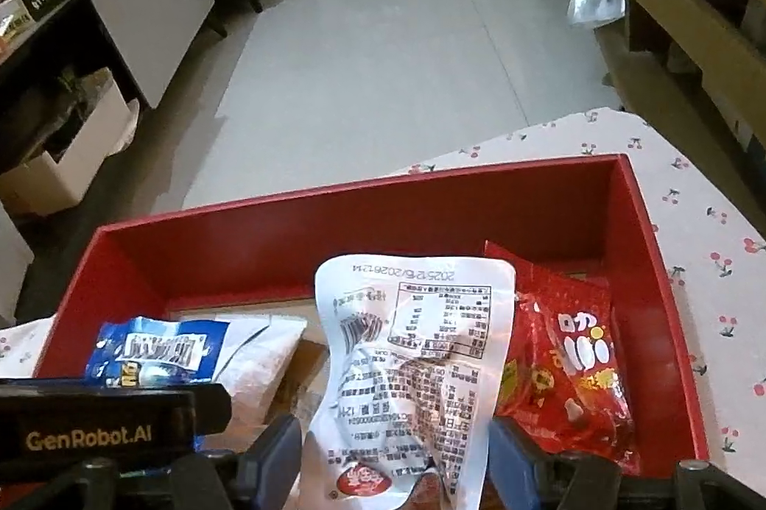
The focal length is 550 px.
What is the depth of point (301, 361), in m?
0.28
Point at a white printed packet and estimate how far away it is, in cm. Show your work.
Location: (416, 332)
Opposite edges: (328, 384), (497, 397)
Apparent span = √((497 − 328)² + (397 − 384)²) = 169 px
Physical span ≈ 4.6 cm
Distance = focal length × physical span ÷ apparent span = 550 × 4.6 ÷ 169 = 15.0 cm
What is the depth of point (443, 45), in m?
1.04
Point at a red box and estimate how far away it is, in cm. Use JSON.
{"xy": [568, 215], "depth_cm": 24.9}
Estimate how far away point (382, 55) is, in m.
1.06
